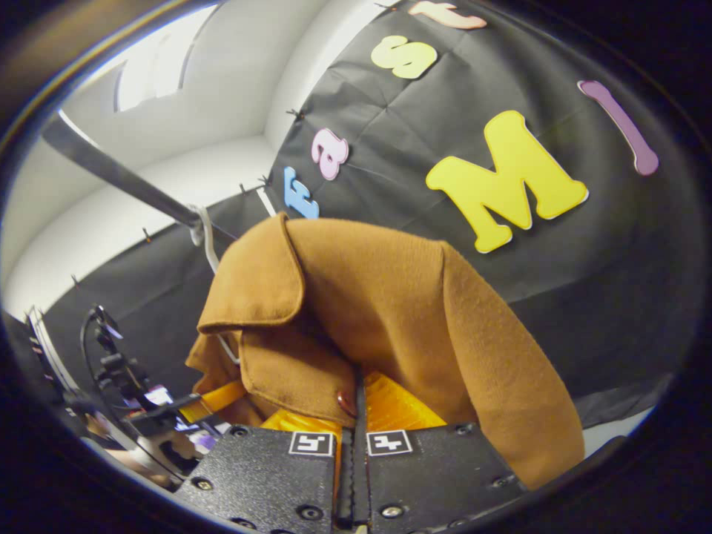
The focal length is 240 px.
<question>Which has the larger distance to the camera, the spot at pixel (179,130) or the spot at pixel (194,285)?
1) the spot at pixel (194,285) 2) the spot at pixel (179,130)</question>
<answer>2</answer>
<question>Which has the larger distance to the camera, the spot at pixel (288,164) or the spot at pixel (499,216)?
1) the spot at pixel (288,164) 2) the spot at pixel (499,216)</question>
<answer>1</answer>
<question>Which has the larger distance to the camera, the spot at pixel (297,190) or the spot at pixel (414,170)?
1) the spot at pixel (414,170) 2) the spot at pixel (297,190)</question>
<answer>2</answer>
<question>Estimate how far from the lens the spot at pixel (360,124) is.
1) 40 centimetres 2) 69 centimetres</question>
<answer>2</answer>
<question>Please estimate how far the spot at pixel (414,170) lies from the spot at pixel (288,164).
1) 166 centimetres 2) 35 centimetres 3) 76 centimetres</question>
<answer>3</answer>
